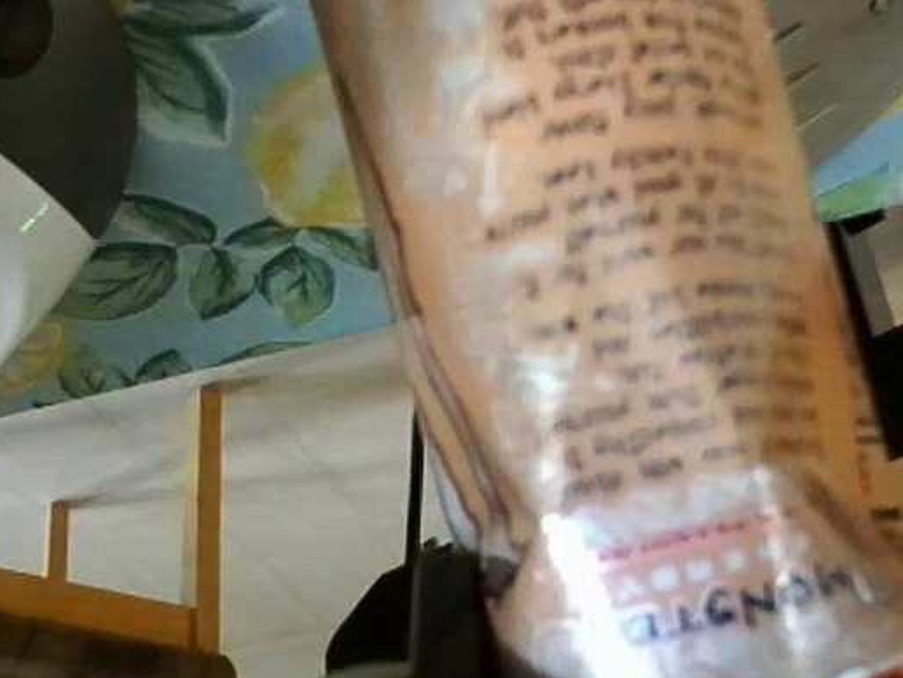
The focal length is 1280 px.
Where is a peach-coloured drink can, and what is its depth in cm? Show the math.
Position in the image: (631, 268)
Endpoints: (405, 348), (823, 230)
Apparent span = √((823 - 405)² + (348 - 230)²) = 434 px
Actual span ≈ 5.2 cm
Distance from the camera = focal length · actual span / apparent span = 1280 · 5.2 / 434 = 15.3 cm
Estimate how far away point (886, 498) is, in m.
0.148
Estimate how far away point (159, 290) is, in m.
0.420
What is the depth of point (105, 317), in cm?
43.1
